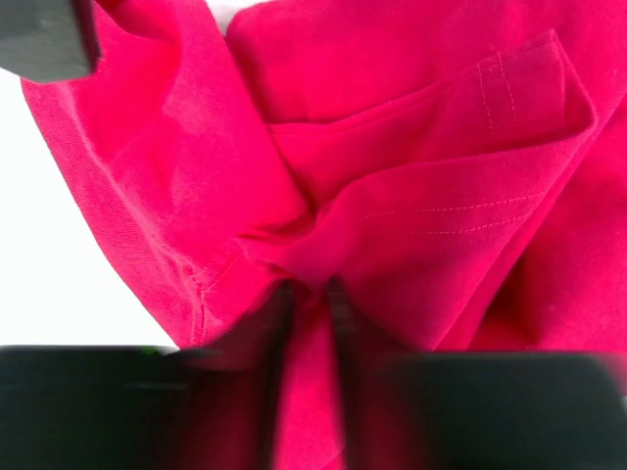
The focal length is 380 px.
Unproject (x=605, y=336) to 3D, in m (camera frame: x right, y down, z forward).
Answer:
(0.103, 0.036, 0.135)

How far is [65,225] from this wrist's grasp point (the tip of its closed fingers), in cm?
12.7

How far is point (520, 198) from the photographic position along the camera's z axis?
119 millimetres

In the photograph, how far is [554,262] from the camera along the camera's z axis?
13.8 cm

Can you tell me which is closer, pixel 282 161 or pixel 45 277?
pixel 282 161

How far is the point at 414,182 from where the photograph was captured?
0.405 ft

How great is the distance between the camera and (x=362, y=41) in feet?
0.439

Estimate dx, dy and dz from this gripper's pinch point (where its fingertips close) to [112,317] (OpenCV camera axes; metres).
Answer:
(-0.103, 0.025, 0.048)

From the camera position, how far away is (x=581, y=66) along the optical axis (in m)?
0.117

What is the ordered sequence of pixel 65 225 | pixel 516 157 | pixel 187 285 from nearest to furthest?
1. pixel 516 157
2. pixel 187 285
3. pixel 65 225

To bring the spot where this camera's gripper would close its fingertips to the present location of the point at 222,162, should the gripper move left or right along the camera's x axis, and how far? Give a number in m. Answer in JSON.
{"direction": "left", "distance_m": 0.028}

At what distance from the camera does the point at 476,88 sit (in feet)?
0.397

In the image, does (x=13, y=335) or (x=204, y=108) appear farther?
(x=13, y=335)

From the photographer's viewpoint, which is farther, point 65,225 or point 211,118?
point 65,225

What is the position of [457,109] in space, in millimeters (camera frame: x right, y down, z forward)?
(46, -40, 123)

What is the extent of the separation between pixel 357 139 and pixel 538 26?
6.5cm

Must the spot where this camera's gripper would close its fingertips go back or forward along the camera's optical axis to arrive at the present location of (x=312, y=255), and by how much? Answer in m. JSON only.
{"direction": "back", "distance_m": 0.021}

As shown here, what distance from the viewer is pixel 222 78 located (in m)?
0.129

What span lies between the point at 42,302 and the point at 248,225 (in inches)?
5.46

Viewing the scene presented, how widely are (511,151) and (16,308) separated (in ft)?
0.779

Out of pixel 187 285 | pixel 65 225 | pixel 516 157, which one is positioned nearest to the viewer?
pixel 516 157

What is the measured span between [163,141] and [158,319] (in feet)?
0.267

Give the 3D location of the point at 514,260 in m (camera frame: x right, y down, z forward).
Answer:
(0.074, 0.010, 0.141)

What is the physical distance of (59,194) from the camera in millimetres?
182

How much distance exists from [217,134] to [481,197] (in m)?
0.088

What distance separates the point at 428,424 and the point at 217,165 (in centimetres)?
11.4

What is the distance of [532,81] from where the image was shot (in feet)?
0.385
